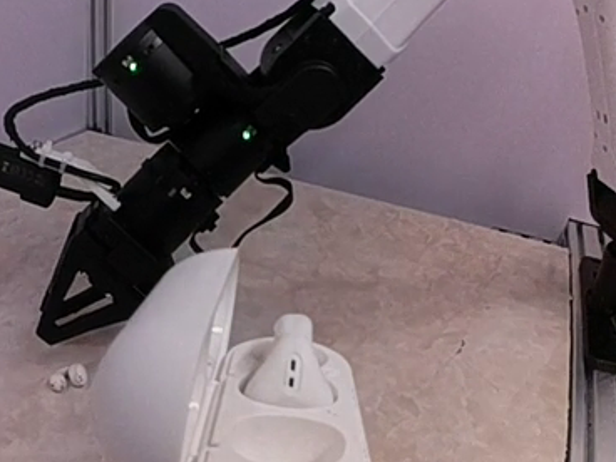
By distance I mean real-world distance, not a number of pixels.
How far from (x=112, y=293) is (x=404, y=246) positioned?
34.4 centimetres

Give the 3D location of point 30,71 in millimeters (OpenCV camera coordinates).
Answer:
(-395, -227, 761)

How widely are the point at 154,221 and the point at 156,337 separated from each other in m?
0.309

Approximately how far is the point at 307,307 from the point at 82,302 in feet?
0.653

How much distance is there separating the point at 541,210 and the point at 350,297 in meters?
0.352

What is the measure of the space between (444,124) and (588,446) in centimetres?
46.7

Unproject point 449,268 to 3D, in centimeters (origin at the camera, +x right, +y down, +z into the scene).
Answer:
(14.4, 3.9, 59.2)

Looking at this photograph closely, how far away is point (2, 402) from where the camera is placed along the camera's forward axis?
0.359 metres

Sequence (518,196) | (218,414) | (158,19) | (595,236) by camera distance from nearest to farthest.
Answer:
(218,414) → (158,19) → (595,236) → (518,196)

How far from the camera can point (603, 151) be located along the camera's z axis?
44.4 cm

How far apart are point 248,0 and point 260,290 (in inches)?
17.48

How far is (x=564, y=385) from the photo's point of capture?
439 mm

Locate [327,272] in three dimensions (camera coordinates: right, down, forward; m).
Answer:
(0.019, 0.039, 0.567)

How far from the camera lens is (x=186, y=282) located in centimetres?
9.0

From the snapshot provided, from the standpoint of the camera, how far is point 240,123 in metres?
0.365

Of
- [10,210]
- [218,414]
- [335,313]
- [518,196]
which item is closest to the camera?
[218,414]

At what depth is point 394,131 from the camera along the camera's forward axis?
0.771 m

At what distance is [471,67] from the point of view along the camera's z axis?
0.699 m

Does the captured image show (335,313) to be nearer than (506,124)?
Yes

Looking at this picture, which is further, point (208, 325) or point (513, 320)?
point (513, 320)

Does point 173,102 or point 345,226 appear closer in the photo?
point 173,102

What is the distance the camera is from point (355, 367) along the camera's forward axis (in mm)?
445

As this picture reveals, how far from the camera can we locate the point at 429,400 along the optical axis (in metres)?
0.415
